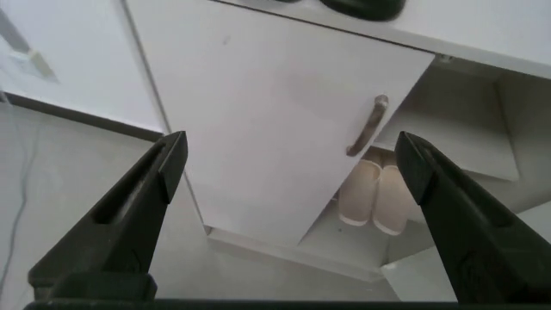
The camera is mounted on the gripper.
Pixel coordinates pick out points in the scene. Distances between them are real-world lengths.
1. Distance from the point at (x=164, y=243) to the point at (x=159, y=278)?
I'd say 9.5 cm.
2. Let me check the distance from the point at (x=59, y=166) to the point at (x=118, y=173).
About 20.4 cm.
3. what depth is the point at (x=164, y=243) at
It's roughly 81.6 cm from the lens.
4. Is it more than 40 cm from the camera to the point at (x=118, y=173)?
yes
5. Tell me the distance from the camera to the point at (x=59, y=166).
Estimated at 92.5 cm.
6. I'd like the distance from the camera to the point at (x=159, y=278).
I'd estimate 76.8 cm.
